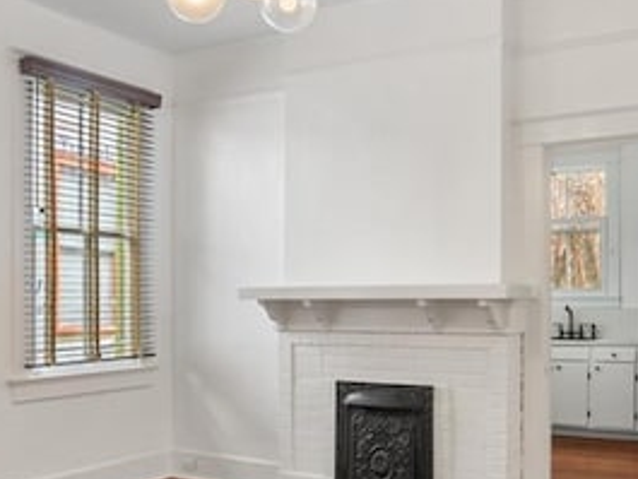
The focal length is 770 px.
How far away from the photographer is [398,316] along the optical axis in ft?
14.7

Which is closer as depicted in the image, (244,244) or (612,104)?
(612,104)

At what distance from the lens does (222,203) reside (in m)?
5.63

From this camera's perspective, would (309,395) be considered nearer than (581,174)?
Yes

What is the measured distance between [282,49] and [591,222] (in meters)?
4.01

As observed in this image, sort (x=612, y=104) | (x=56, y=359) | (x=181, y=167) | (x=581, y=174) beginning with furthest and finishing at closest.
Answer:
(x=581, y=174) → (x=181, y=167) → (x=56, y=359) → (x=612, y=104)

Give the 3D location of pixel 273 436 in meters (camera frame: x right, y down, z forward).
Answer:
(-0.31, 1.37, 5.23)

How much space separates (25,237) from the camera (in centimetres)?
481

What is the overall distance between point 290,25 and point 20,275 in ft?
8.78

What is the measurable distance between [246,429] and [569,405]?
3.46m

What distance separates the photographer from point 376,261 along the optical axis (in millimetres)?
4637

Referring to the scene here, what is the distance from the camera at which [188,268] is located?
5.74m

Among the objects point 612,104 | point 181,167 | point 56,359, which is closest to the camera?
point 612,104

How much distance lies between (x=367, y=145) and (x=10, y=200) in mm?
2151

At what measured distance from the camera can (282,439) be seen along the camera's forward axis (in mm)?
4871

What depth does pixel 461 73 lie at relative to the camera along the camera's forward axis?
4.41 m

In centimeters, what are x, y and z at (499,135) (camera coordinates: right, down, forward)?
(101, -57, 427)

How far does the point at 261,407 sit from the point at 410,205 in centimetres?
183

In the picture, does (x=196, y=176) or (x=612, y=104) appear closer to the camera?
(x=612, y=104)

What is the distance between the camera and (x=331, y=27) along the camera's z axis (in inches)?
194

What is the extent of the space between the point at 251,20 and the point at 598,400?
15.2 feet

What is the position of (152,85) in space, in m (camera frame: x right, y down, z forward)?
(-1.18, -1.09, 5.75)

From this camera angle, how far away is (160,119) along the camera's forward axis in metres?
5.83
